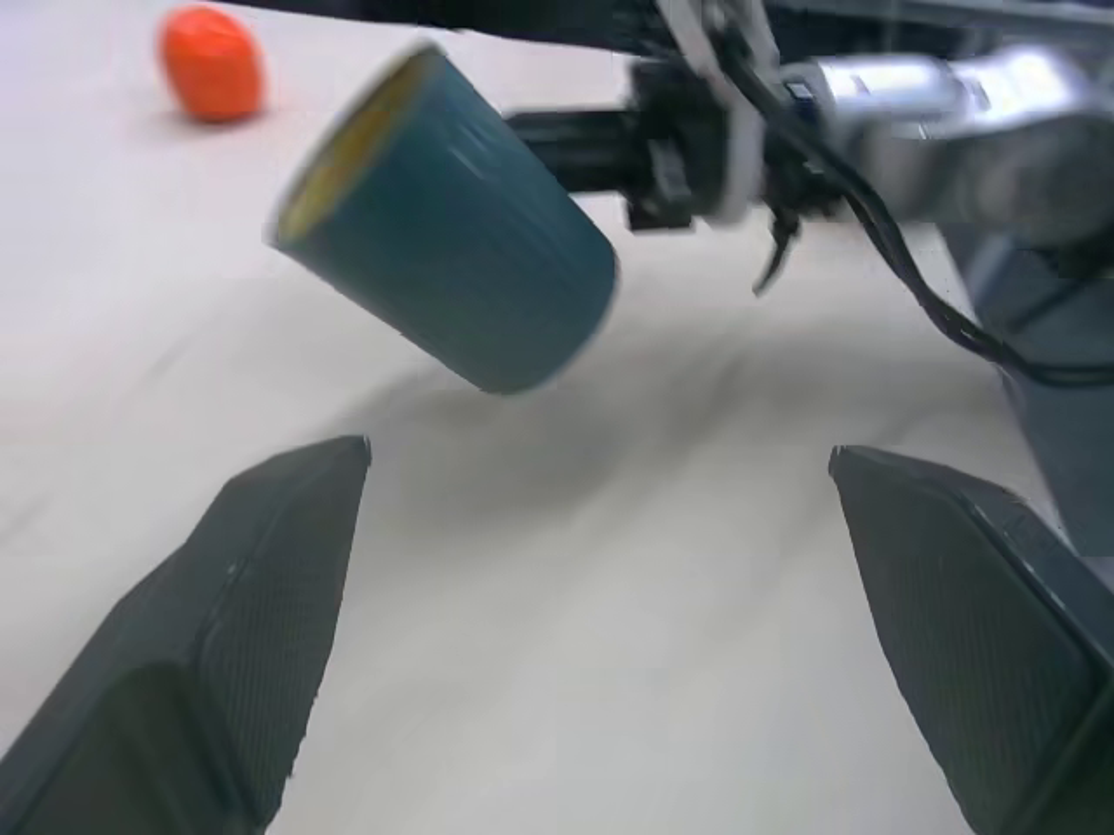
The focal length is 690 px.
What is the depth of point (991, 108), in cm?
27.3
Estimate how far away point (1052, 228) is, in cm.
30.2
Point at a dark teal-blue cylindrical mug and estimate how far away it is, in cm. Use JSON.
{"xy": [516, 270], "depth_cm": 22.8}
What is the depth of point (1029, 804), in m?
0.063
